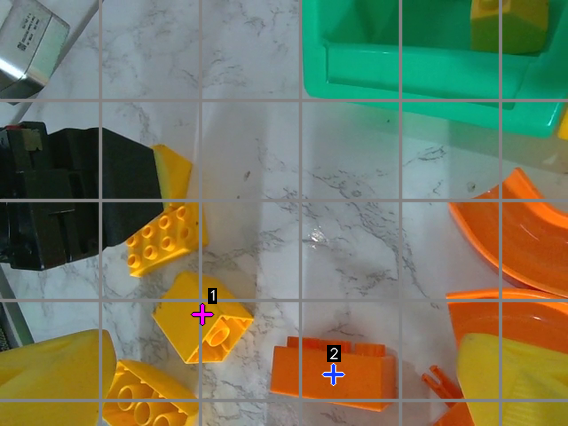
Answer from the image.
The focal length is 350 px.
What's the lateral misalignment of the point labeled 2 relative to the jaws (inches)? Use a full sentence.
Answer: Laterally, the point labeled 2 lies away from the gripper tips by 0.7 inches to the right.
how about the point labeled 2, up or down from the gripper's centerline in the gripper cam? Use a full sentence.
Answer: In my own camera frame, to point at the point labeled 2 I have to go down.
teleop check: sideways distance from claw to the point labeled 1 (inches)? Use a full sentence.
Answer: Measured left/right from the fingertips, the point labeled 1 sits 1.7 inches to the left.
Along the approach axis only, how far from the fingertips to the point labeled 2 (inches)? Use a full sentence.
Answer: Along where the gripper points, the separation between its tips and the point labeled 2 is 1.3 inches.
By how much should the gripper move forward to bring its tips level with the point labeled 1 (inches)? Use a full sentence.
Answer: Ignoring sideways offset, the point labeled 1 is ahead of the fingertips along the tool axis by 2.8 inches.
